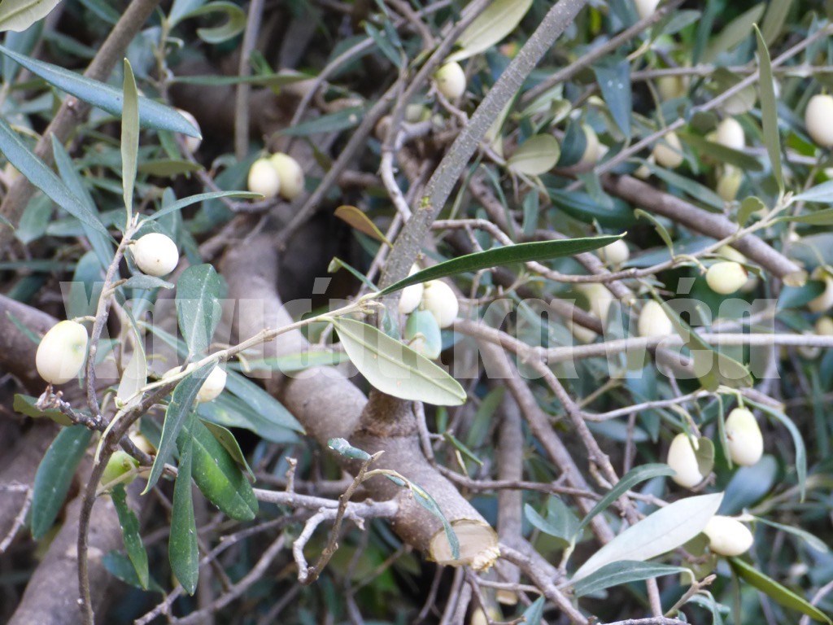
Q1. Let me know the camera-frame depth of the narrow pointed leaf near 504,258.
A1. 31.7 cm

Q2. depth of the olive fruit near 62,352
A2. 35.5 cm

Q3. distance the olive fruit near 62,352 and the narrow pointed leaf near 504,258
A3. 13.6 cm

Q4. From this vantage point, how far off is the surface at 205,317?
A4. 34.6 cm

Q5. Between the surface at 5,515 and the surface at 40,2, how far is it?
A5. 21.4 cm

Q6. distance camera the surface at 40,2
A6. 35.4 cm

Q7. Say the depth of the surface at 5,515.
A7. 47.2 cm

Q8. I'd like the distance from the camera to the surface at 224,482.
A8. 36.4 cm

